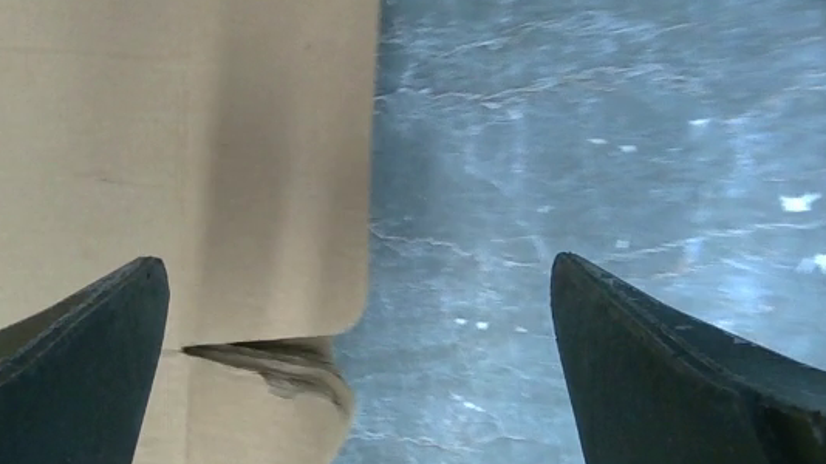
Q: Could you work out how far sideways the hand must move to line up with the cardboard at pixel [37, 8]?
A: Left: 9.3 cm.
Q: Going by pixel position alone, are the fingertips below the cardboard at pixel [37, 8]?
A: Yes.
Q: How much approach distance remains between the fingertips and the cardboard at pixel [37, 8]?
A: 8.5 cm.
